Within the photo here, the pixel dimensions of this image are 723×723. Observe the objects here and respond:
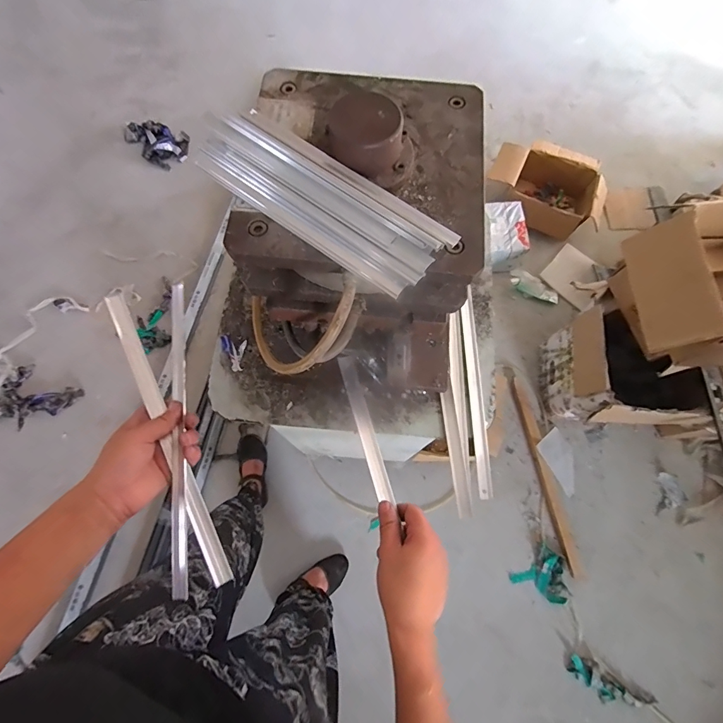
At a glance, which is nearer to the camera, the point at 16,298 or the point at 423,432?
the point at 423,432

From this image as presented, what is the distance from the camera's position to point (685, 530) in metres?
1.37

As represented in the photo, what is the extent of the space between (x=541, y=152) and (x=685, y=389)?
3.509 feet

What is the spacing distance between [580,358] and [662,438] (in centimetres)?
52.9

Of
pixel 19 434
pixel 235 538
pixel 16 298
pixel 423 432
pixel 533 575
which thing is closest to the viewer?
pixel 423 432

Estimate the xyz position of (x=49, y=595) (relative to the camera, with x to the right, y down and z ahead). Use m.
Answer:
(-0.270, 0.203, 0.343)

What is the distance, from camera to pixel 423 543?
0.40 meters

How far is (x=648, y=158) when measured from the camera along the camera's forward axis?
1874 mm

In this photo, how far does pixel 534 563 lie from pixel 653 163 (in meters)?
1.88

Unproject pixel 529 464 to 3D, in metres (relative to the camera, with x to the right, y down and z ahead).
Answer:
(0.601, 0.366, 1.412)

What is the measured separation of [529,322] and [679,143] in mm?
1250

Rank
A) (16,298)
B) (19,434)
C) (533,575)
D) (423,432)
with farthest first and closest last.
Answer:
(16,298)
(19,434)
(533,575)
(423,432)

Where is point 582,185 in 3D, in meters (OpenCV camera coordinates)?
(0.928, -0.740, 1.663)

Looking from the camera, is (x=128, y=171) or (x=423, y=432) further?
(x=128, y=171)

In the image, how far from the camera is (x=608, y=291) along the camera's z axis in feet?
4.21

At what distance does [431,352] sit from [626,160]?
198.4 cm

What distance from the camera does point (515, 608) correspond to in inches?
50.28

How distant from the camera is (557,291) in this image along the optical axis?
1.66m

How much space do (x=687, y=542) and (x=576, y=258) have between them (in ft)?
3.66

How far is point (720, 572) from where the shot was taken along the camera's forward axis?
1.32 metres

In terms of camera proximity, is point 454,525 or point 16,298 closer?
point 454,525

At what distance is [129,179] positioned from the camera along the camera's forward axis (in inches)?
68.93

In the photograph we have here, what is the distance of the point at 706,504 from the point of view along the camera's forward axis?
1.39 meters
